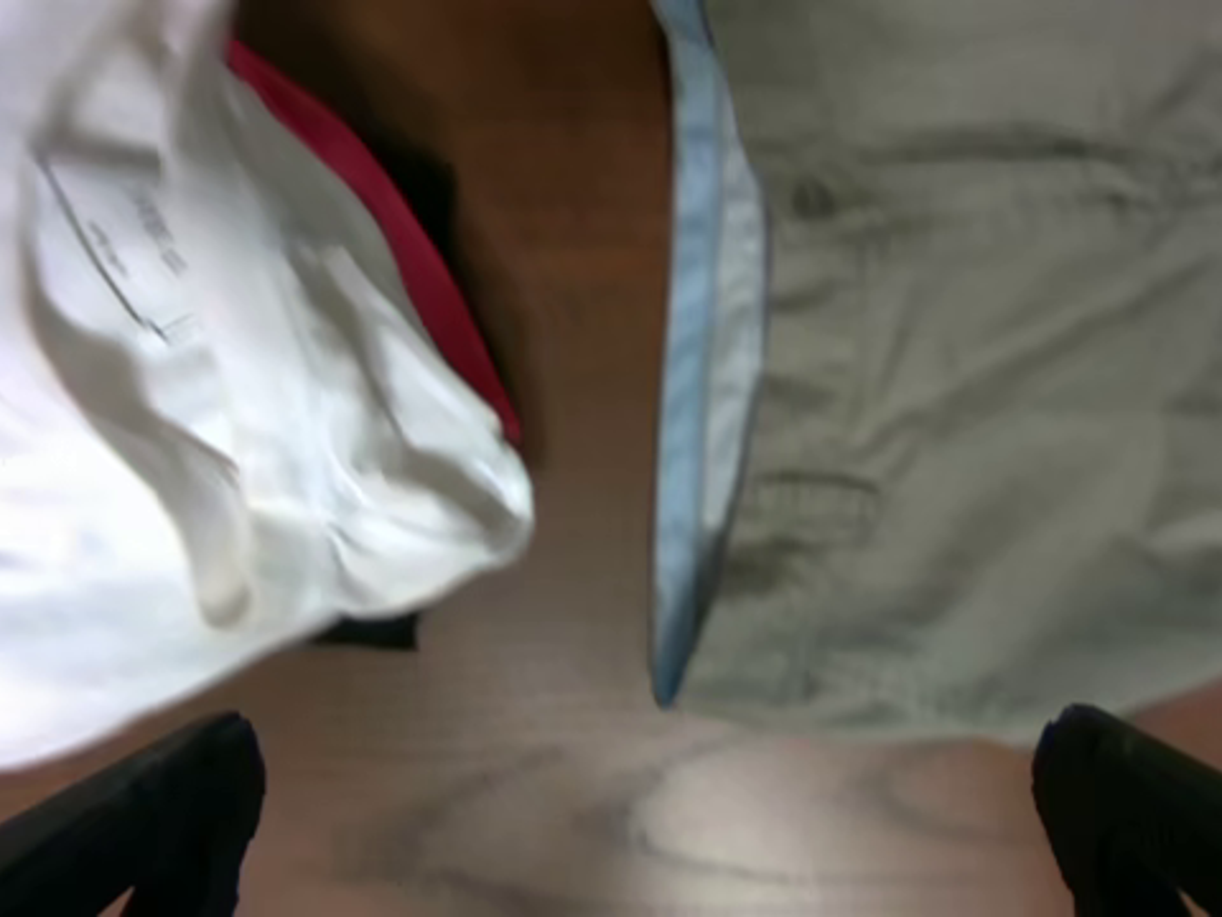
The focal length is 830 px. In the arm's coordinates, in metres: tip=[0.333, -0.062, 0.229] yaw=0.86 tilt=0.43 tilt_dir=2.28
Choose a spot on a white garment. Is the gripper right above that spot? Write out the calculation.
White garment: pixel (174, 457)
Spot straight below the gripper: (607, 522)
Error right in the picture ≈ -0.109 m
Error up in the picture ≈ 0.029 m
Picture right, in the arm's axes = (cos(yaw), sin(yaw)) = (cos(0.86), sin(0.86)) = (0.652, 0.758)
Picture up, in the arm's axes = (-sin(yaw), cos(yaw)) = (-0.758, 0.652)
Move = error right × picture right + error up × picture up = -0.109 × (0.652, 0.758) + 0.029 × (-0.758, 0.652) = (-0.093, -0.064) m
Goal = tip + move = (0.333, -0.062) + (-0.093, -0.064) = (0.240, -0.126) m
Length of the move = √((-0.093)² + (-0.064)²) = 0.113 m
Lined up (within 0.02 m)? 0.113 ≥ 0.02, so no
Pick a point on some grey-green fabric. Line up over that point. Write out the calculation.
Grey-green fabric: pixel (1101, 492)
Spot straight below the gripper: (607, 522)
Error right in the picture ≈ 0.207 m
Error up in the picture ≈ 0.013 m
Picture right, in the arm's axes = (cos(yaw), sin(yaw)) = (cos(0.86), sin(0.86)) = (0.652, 0.758)
Picture up, in the arm's axes = (-sin(yaw), cos(yaw)) = (-0.758, 0.652)
Move = error right × picture right + error up × picture up = 0.207 × (0.652, 0.758) + 0.013 × (-0.758, 0.652) = (0.125, 0.165) m
Goal = tip + move = (0.333, -0.062) + (0.125, 0.165) = (0.458, 0.103) m
Length of the move = √(0.125² + 0.165²) = 0.207 m
Lined up before the move (within 0.02 m)? 0.207 ≥ 0.02, so no
